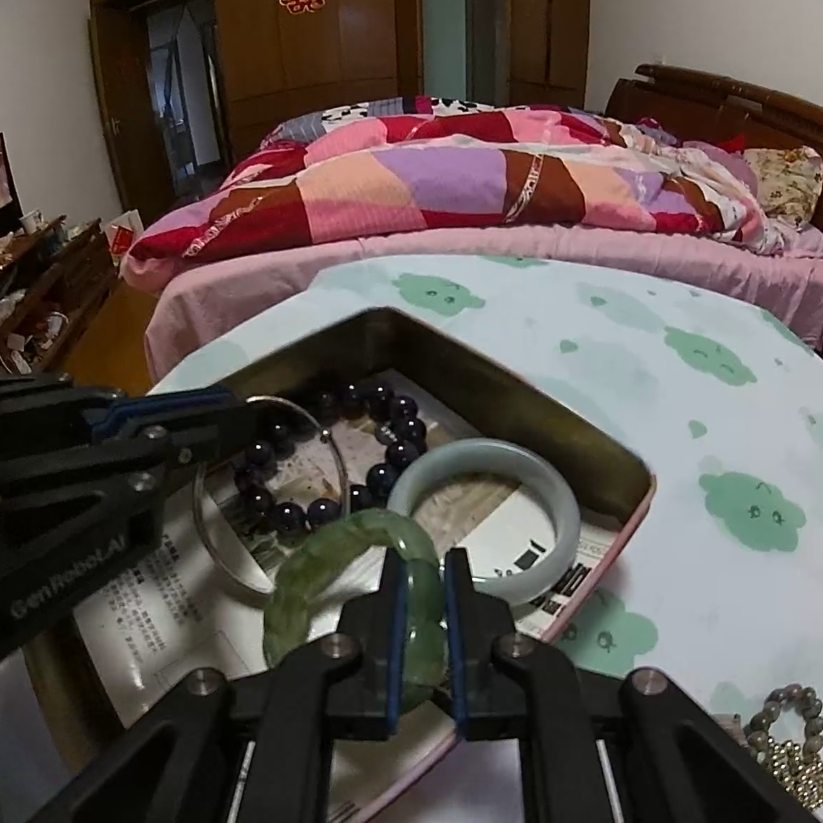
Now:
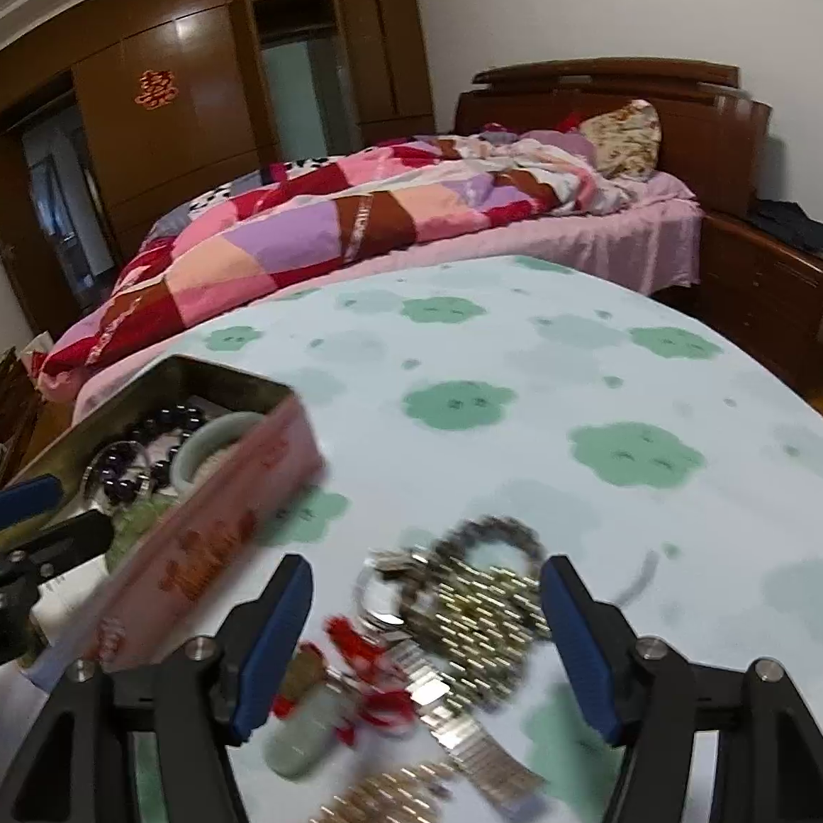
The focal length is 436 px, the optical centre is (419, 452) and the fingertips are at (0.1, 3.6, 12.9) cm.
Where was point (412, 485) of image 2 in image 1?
[723, 619]
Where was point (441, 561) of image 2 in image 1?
[761, 737]
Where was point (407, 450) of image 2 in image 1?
[714, 564]
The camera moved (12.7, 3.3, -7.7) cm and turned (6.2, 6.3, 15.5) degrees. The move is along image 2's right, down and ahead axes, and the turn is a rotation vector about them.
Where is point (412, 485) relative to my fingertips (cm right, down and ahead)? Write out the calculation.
Match in image 1: (723, 619)
Lens distortion: too large to triangulate
Depth ≈ 21.8 cm
Right of the camera = (x - centre x) · depth / focal length = (412 - 419) · 21.8 / 436 = -0.3 cm
Down from the camera = (y - centre y) · depth / focal length = (485 - 452) · 21.8 / 436 = 1.6 cm
Offset = (right, down, depth) - fingertips = (-0.3, 1.6, 21.8) - (0.1, 3.6, 12.9) = (-0.4, -2.0, 8.9) cm
Would the fingertips close on that exact spot? no
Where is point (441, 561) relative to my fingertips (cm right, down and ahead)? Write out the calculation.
Match in image 1: (761, 737)
Lens distortion: too large to triangulate
Depth ≈ 17.4 cm
Right of the camera ≈ 0.9 cm
Down from the camera ≈ 4.5 cm
Offset = (right, down, depth) - fingertips = (0.9, 4.5, 17.4) - (0.1, 3.6, 12.9) = (0.8, 0.9, 4.5) cm
Would the fingertips close on that exact spot? no
